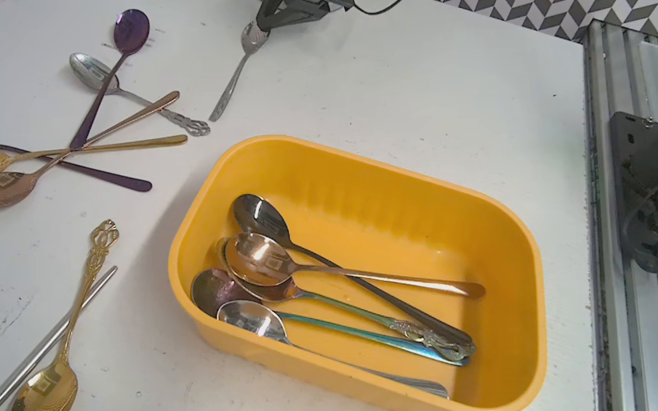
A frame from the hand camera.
- the surface at (375, 22) distance to camera (cm): 60.2
- the surface at (146, 382) distance from viewpoint (cm): 29.2
- distance camera to the surface at (373, 350) (cm): 33.3
- depth at the surface at (241, 9) (cm): 57.6
- deeper of the surface at (133, 336) and the surface at (27, 94): surface at (27, 94)
- camera-to-surface at (144, 334) distance (cm): 31.1
- the surface at (133, 336) to the surface at (373, 350) dist (cm): 17.4
